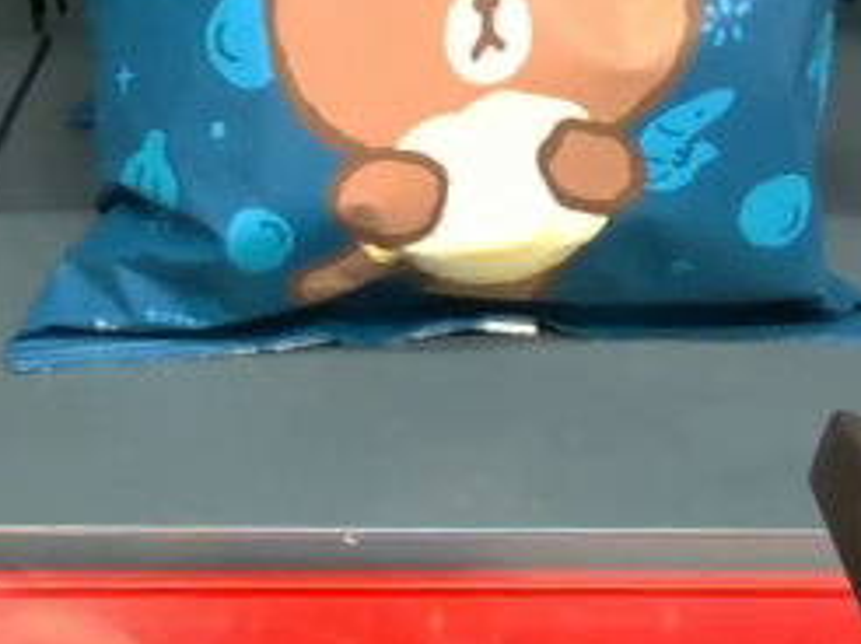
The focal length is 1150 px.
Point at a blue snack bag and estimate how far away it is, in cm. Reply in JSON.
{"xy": [453, 92], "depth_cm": 26.2}
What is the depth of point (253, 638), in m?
0.236
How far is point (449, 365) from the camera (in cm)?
27.9
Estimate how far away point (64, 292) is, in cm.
28.5
